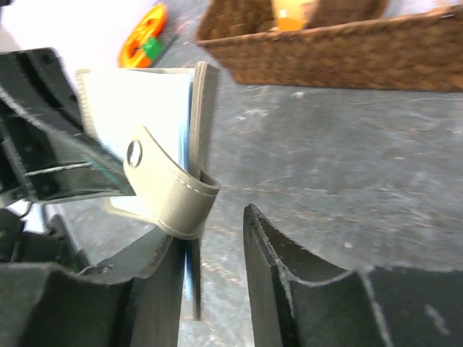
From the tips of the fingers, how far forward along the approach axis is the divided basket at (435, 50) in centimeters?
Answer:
10.1 cm
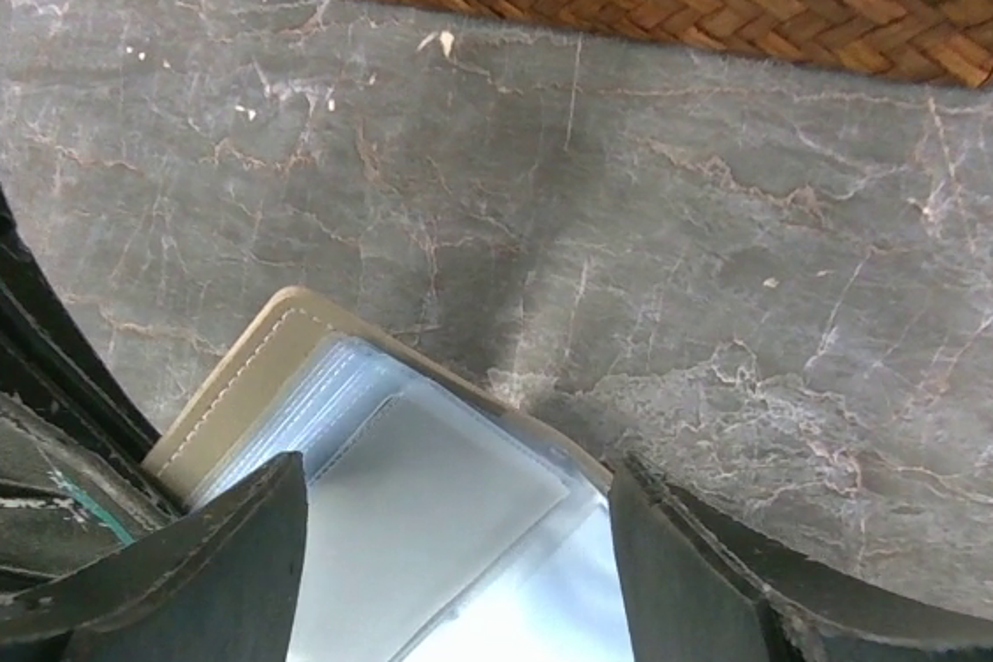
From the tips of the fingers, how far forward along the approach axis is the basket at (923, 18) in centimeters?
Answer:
8.0 cm
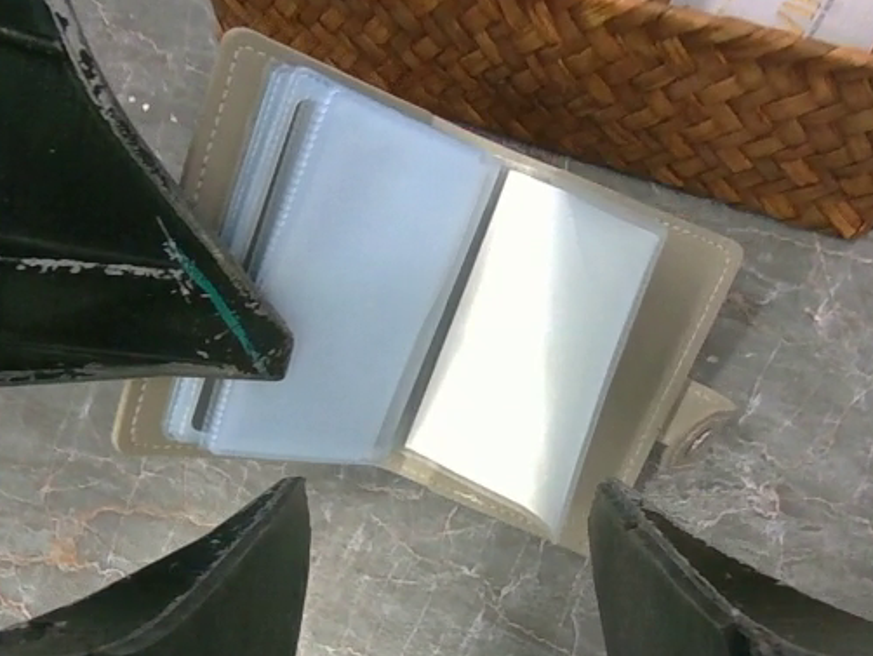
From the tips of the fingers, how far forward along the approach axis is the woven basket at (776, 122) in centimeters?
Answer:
12.0 cm
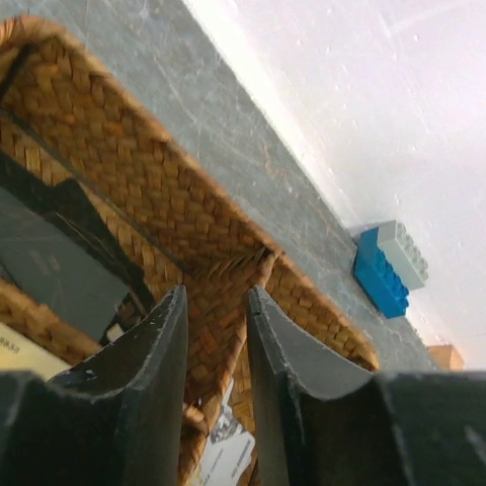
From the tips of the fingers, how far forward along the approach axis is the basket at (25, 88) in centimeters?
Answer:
10.0 cm
